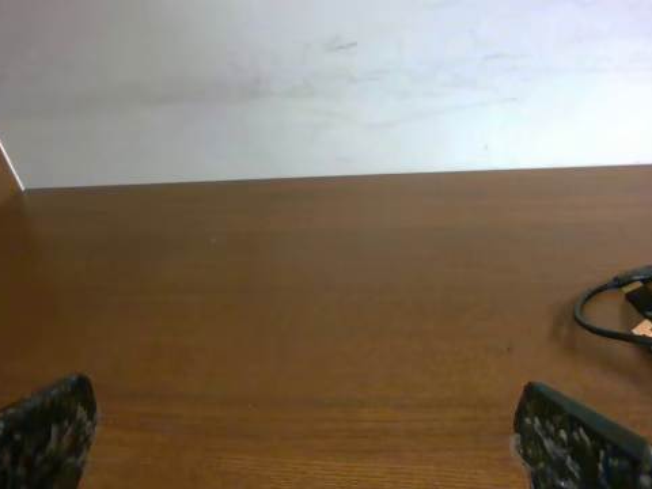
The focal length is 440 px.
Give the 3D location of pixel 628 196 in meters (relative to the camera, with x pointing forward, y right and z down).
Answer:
(0.517, 0.351, -0.056)

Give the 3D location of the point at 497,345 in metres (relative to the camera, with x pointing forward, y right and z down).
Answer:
(0.336, 0.130, 0.077)

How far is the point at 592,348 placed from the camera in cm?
32.6

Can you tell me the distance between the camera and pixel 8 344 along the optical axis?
1.245ft

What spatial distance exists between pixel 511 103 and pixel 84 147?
0.606 m

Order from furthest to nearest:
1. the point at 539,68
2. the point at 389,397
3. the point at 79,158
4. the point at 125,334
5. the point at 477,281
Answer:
the point at 79,158 > the point at 539,68 > the point at 477,281 > the point at 125,334 > the point at 389,397

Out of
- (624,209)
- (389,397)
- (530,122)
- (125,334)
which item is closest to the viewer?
(389,397)

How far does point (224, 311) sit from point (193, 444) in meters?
0.135

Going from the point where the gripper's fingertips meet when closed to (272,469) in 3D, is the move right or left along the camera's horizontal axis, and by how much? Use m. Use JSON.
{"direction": "left", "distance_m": 0.029}

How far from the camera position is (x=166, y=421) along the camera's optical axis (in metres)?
0.298

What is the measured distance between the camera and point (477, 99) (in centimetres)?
56.5

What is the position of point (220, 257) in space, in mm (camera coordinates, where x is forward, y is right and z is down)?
(475, -114, 14)

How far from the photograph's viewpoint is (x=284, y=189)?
0.613 m

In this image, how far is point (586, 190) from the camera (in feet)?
1.767

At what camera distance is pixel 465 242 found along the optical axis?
1.519ft

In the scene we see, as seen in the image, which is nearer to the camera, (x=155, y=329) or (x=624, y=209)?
(x=155, y=329)

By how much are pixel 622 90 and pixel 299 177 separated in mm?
425

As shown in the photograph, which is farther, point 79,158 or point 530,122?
point 79,158

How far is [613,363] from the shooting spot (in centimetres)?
31.2

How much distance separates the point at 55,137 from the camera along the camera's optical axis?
2.122 ft

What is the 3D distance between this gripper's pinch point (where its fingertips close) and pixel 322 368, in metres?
0.241

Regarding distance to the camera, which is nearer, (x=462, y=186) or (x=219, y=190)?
(x=462, y=186)

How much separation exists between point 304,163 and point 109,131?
290mm

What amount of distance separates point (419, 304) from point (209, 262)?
0.735 feet

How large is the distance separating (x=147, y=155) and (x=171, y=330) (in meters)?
0.366

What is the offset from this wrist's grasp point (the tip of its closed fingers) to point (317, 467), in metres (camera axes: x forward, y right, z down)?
(0.168, -0.002, 0.100)

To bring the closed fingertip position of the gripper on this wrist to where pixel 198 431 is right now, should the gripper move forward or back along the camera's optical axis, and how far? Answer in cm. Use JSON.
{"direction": "forward", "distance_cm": 19.5}
